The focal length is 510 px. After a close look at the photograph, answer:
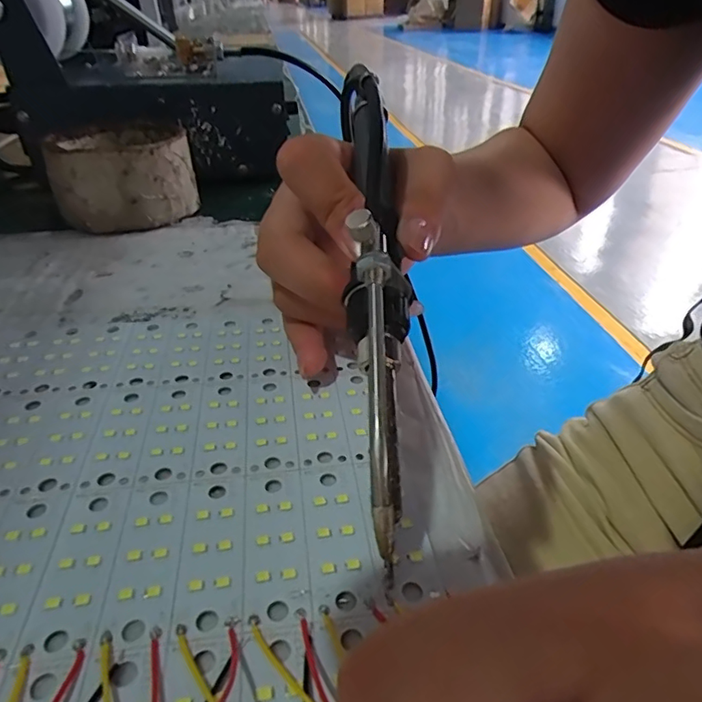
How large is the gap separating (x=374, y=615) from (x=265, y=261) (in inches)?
4.82

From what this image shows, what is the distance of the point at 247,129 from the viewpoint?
1.209 feet

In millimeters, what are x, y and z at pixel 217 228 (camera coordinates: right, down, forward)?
(-81, -75, 311)

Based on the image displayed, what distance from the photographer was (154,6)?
1766 mm

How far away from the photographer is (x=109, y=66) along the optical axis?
363 millimetres

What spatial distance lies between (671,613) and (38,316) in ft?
0.81

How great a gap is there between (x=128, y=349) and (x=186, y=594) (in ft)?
0.37

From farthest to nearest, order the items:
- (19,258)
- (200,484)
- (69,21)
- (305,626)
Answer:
(69,21) > (19,258) > (200,484) > (305,626)

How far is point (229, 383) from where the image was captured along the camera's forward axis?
18.9cm

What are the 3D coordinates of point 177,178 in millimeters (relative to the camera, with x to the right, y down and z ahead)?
(-107, -107, 315)

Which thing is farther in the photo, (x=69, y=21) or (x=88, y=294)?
(x=69, y=21)

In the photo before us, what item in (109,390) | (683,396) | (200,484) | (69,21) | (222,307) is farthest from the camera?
(69,21)

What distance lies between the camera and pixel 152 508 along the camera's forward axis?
14.2 cm

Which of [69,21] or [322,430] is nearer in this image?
[322,430]

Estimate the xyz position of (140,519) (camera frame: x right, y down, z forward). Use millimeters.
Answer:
(-57, 46, 139)

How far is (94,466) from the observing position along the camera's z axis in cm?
15.4

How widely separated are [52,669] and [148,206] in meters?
0.26

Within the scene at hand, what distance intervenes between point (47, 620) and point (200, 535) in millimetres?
37

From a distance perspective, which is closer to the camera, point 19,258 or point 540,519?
point 19,258

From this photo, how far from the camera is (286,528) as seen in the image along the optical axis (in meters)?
0.14

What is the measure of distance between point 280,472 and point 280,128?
11.84 inches

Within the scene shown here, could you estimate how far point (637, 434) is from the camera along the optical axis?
1.103ft

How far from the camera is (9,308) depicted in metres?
0.23
